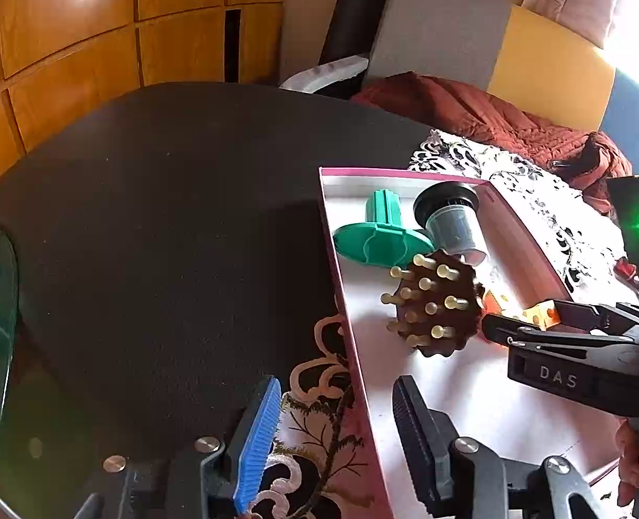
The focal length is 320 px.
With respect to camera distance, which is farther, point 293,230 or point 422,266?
point 293,230

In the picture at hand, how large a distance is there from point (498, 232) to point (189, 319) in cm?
29.1

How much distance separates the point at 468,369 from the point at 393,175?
19.3 centimetres

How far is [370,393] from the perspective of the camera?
0.174 m

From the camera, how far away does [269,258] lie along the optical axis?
9.73 inches

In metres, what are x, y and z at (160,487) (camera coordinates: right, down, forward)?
(-0.043, 0.058, 0.061)

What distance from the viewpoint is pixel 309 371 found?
0.604ft

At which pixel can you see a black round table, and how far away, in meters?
(160, 220), 0.273 meters

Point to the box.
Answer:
(343, 288)

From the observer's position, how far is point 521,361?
0.427 feet

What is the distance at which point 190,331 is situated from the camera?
199 millimetres

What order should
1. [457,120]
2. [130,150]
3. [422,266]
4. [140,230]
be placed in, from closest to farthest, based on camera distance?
1. [422,266]
2. [140,230]
3. [130,150]
4. [457,120]

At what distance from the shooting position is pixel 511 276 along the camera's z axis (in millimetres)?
251

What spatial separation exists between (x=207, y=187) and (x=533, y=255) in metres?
0.320

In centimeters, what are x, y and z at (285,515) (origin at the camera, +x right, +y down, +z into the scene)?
(-2.0, 13.1, 12.7)

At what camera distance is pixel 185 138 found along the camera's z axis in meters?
0.389

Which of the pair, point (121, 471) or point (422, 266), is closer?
point (121, 471)

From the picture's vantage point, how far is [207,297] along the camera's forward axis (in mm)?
218

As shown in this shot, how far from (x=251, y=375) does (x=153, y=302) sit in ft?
0.312
